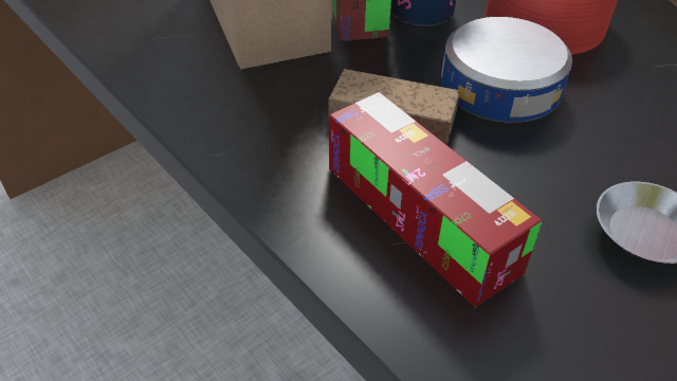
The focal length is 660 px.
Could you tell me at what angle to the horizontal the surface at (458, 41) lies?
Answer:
1°
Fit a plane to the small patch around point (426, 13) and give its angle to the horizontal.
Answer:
90°
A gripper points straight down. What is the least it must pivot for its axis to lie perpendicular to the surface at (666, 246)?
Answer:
0°
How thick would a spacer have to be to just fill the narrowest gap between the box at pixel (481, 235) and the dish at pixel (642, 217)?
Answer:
0.049m
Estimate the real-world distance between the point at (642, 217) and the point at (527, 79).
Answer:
0.110m
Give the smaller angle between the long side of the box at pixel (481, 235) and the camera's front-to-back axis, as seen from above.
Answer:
37°
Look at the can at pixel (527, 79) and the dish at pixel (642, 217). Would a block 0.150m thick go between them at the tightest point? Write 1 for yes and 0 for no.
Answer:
0
